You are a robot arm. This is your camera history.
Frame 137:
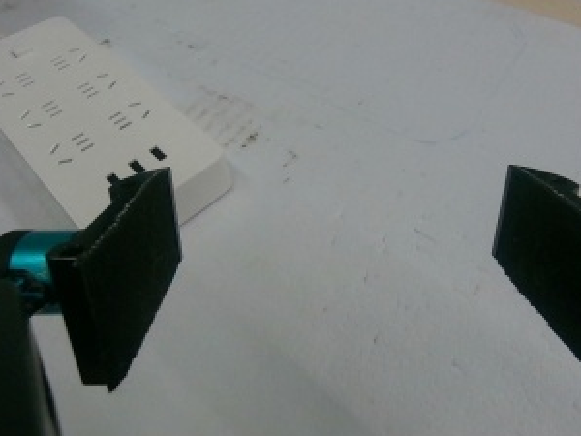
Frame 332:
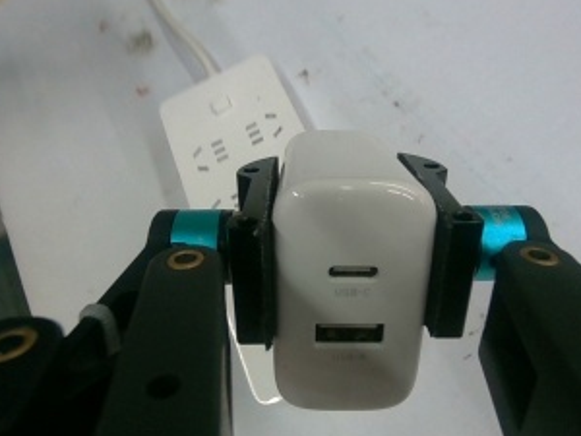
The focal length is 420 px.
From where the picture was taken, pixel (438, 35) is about 30.3 cm away.
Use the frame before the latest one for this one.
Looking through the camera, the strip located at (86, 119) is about 26.2 cm away.
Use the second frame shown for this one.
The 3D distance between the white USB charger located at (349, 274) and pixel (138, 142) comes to 29.2 cm.
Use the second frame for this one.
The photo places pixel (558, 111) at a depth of 26.1 cm.
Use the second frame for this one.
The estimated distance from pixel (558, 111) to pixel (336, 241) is 25.4 cm.
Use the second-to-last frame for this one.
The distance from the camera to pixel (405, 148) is 27.4 cm.
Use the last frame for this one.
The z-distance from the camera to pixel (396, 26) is 31.5 cm.
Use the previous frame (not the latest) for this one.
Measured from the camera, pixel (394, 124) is 28.7 cm away.
